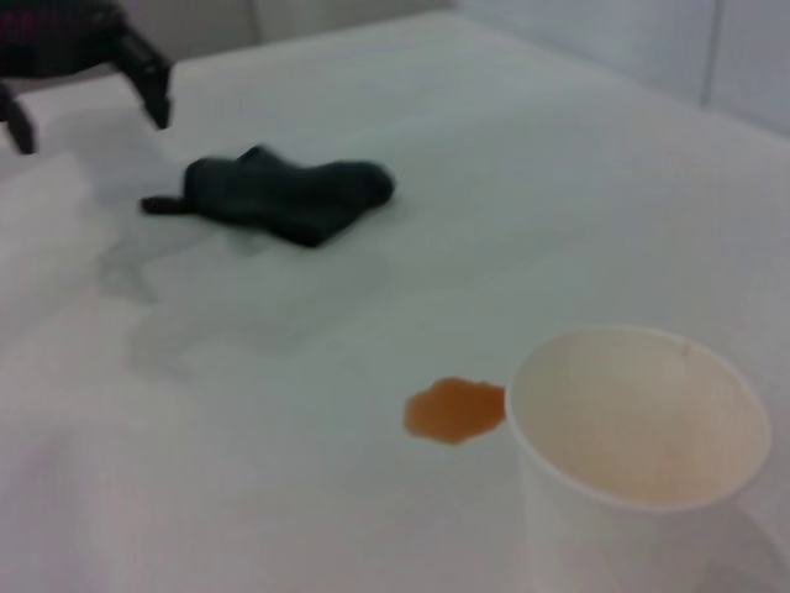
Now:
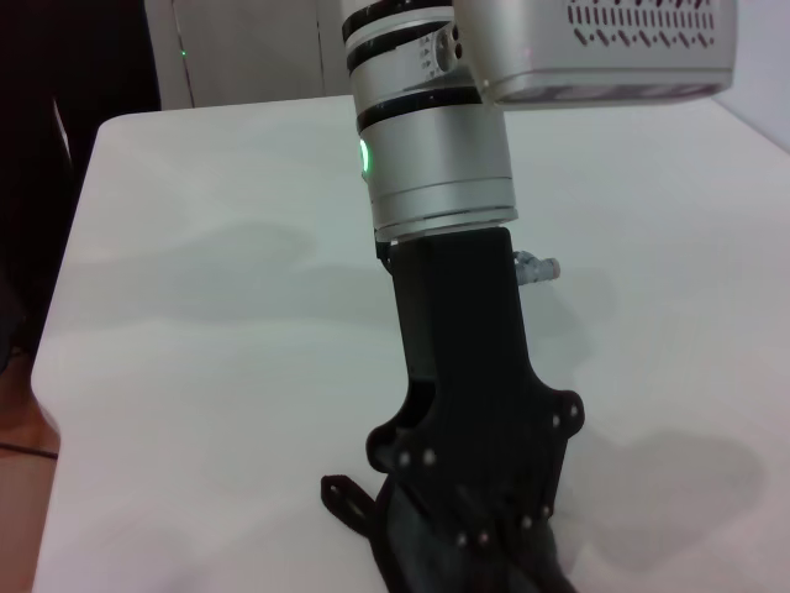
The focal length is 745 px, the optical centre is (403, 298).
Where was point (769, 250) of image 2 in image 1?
[574, 116]
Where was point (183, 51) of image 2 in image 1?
out of view
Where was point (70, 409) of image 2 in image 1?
out of view
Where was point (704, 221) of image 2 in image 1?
[516, 105]
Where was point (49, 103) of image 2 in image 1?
out of view
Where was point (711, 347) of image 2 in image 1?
[535, 192]
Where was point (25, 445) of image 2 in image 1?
out of view
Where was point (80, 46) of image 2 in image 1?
out of view
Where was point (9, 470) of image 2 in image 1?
out of view
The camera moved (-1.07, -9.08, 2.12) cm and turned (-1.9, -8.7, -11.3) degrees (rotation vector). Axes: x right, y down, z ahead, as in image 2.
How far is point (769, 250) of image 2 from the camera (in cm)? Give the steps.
Same point in image 1: (574, 116)
Lens distortion: small
Without the rotation = (574, 116) rotated by (1.9, 8.7, 11.3) degrees = (737, 130)
Disparity in y = 130 - 250 = -120 px
Pixels from centre = 130 - 298 = -168 px
Depth = (focal length × move down - pixels from centre × move ahead) / disparity = (745 × (-9.08) - (-168) × 2.12) / (-120) = (-6764.6 - (-356.16)) / (-120) = -6408.44 / (-120) = 53.4 cm
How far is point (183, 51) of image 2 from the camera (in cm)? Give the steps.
Same point in image 1: out of view, so can't triangulate
Depth ≈ 167.1 cm
